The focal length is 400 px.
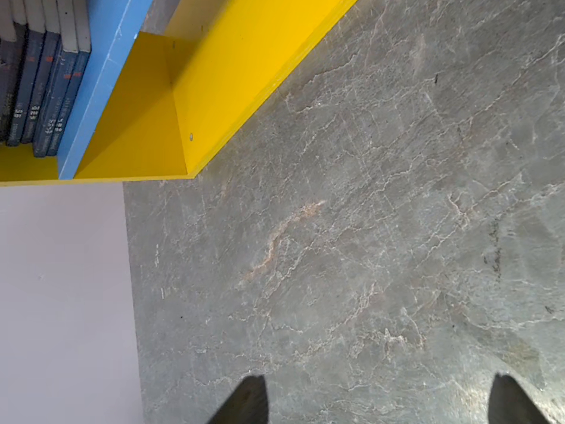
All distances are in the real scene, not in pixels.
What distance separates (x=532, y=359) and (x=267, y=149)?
0.961 feet

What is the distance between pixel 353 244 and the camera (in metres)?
0.32

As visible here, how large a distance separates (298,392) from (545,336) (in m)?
0.26

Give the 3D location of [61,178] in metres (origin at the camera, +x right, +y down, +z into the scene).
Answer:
(-0.224, -0.037, 0.487)

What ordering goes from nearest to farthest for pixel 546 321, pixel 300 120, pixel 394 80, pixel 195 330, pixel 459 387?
pixel 546 321
pixel 459 387
pixel 394 80
pixel 300 120
pixel 195 330

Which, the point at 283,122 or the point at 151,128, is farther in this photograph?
the point at 151,128

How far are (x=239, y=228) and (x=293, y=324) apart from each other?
0.418 feet

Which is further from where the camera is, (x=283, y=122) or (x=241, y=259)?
(x=241, y=259)

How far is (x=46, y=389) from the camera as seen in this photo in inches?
31.79

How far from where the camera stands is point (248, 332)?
47.6 centimetres

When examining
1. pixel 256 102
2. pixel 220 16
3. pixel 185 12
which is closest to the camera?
pixel 256 102

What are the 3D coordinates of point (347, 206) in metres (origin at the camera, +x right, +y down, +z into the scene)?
(0.054, -0.005, 0.324)

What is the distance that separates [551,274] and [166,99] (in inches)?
20.13

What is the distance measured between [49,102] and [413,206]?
12.89 inches

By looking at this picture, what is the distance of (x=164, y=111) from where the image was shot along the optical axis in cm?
57.2

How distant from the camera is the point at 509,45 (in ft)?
0.65

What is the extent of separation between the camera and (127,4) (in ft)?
0.88

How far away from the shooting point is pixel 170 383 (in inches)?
27.70

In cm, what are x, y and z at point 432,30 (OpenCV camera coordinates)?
(9.7, -11.1, 23.9)

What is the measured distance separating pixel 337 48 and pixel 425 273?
0.597 feet

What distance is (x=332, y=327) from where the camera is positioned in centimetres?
35.2

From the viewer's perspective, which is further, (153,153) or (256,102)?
(153,153)

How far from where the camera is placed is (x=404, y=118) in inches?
10.46
